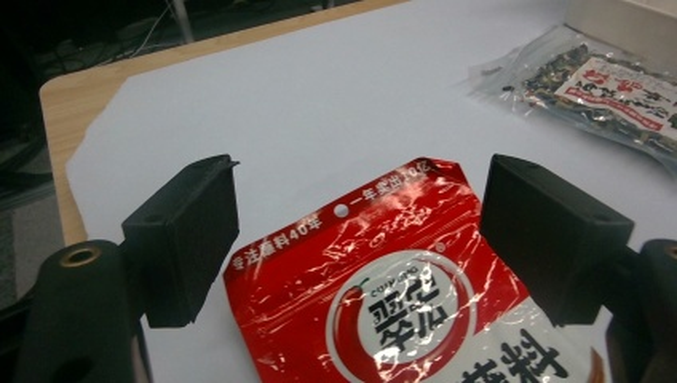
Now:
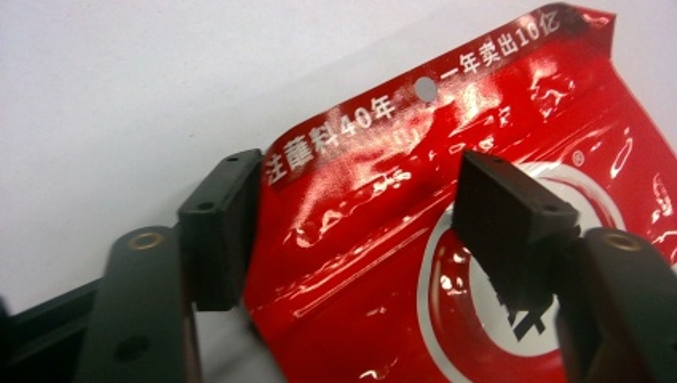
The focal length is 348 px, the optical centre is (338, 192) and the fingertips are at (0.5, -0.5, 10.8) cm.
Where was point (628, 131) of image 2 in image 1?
[476, 230]
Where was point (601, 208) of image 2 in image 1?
[456, 278]
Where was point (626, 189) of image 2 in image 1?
[474, 266]
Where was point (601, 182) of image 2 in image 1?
[456, 262]
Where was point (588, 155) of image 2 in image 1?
[448, 245]
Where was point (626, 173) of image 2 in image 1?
[475, 256]
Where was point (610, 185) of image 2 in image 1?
[463, 264]
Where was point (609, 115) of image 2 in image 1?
[463, 220]
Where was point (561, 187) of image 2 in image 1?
[428, 265]
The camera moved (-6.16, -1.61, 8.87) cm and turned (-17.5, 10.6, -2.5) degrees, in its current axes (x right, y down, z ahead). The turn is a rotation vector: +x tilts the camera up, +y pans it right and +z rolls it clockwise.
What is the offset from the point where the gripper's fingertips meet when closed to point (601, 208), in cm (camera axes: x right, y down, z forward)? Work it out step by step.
Match in image 1: (456, 278)
Lens distortion: small
Corrected for the turn = (456, 278) rotated by (17.5, -10.6, 2.5) degrees = (384, 172)
Parallax in x = 384 - 601 = -217 px
Pixels from centre = 384 - 338 = 46 px
Depth = (focal length * move right - pixels from centre * move ahead) / parallax = (348 * (-6.16) - 46 * 8.87) / (-217) = (-2143.68 - 408.02) / (-217) = -2551.7 / (-217) = 11.8 cm
Right of the camera = (x - centre x) * depth / focal length = (601 - 338) * 11.8 / 348 = 8.9 cm
Down from the camera = (y - centre y) * depth / focal length = (208 - 192) * 11.8 / 348 = 0.5 cm
From the fingertips = (right, down, depth) - fingertips = (8.9, 0.5, 11.8) - (0.5, -0.5, 10.8) = (8.4, 1.0, 1.0) cm
Would closing now pinch that exact spot? no
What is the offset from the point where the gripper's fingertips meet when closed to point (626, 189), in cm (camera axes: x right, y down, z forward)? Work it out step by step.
Match in image 1: (474, 266)
Lens distortion: small
Corrected for the turn = (474, 266) rotated by (17.5, -10.6, 2.5) degrees = (401, 161)
Parallax in x = 401 - 626 = -225 px
Pixels from centre = 401 - 338 = 63 px
Depth = (focal length * move right - pixels from centre * move ahead) / parallax = (348 * (-6.16) - 63 * 8.87) / (-225) = (-2143.68 - 558.81) / (-225) = -2702.49 / (-225) = 12.0 cm
Right of the camera ~ 10.1 cm
Down from the camera ~ -0.1 cm
From the fingertips = (right, down, depth) - fingertips = (10.1, -0.1, 12.0) - (0.5, -0.5, 10.8) = (9.6, 0.4, 1.2) cm
Would closing now pinch that exact spot? no
